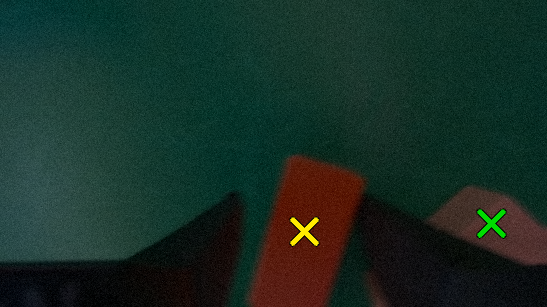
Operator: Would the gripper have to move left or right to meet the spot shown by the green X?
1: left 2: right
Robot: 2
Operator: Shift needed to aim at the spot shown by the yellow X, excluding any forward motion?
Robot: 0mm to the right, 5mm down
